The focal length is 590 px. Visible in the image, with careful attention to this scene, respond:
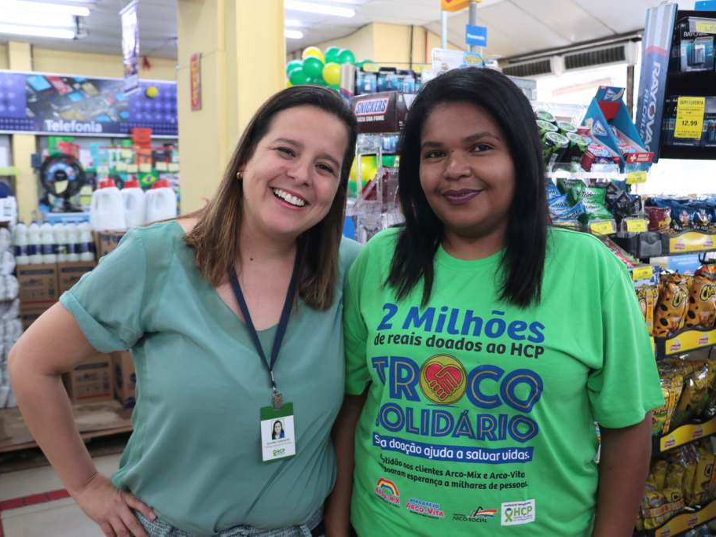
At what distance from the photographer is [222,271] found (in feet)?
4.55

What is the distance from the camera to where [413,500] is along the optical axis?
4.17 ft

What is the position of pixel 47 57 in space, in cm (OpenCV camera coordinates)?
(-598, -406, 1129)

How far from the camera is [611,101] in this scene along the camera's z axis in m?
2.73

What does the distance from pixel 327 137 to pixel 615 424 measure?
910mm

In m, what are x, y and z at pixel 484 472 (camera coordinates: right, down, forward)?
(0.26, 0.42, 1.21)

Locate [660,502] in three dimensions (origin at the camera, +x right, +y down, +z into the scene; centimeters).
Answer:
(132, 102, 257)

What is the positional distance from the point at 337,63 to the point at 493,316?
4.94 m

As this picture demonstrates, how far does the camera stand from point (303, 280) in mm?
1490

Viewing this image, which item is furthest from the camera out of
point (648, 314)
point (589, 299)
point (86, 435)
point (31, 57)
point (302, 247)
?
point (31, 57)

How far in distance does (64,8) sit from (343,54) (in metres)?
5.06

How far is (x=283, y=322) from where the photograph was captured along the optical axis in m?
1.38

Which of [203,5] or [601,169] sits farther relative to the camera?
[203,5]

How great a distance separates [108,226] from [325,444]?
4.27 meters

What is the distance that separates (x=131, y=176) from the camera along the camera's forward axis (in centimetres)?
1072

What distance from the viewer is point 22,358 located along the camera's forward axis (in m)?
1.34

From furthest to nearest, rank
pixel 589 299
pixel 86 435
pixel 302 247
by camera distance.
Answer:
pixel 86 435 > pixel 302 247 > pixel 589 299

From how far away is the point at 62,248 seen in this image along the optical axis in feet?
16.1

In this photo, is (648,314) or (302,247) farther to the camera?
(648,314)

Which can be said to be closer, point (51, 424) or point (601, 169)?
point (51, 424)

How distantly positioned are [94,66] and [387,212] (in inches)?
459

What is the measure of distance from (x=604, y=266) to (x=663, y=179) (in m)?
7.22

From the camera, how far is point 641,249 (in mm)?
2349
